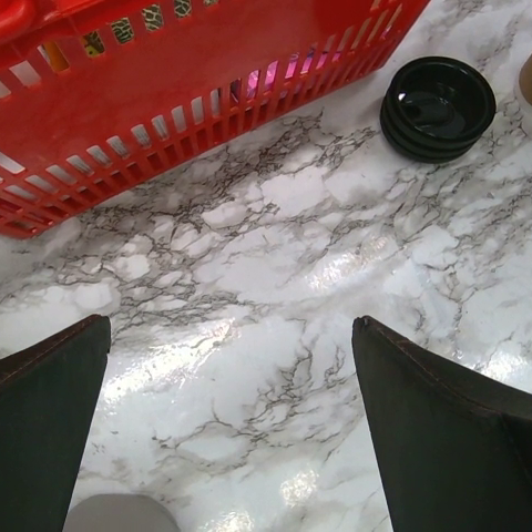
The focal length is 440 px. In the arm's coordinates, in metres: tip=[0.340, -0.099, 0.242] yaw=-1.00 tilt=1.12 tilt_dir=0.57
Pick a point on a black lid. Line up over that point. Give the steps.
Black lid: pixel (438, 110)
Spot straight below the gripper: (239, 358)
Offset right in the picture ≈ 0.176 m
Offset up in the picture ≈ 0.211 m
Picture right, in the arm's axes = (cos(yaw), sin(yaw)) = (cos(-1.00), sin(-1.00)) = (0.540, -0.841)
Picture up, in the arm's axes = (-sin(yaw), cos(yaw)) = (0.841, 0.540)
Move = offset right × picture right + offset up × picture up = 0.176 × (0.540, -0.841) + 0.211 × (0.841, 0.540) = (0.272, -0.034) m
Goal = tip + move = (0.340, -0.099) + (0.272, -0.034) = (0.612, -0.133) m
Length of the move = √(0.272² + (-0.034)²) = 0.274 m
Lined up already (within 0.02 m)? 0.274 ≥ 0.02, so no
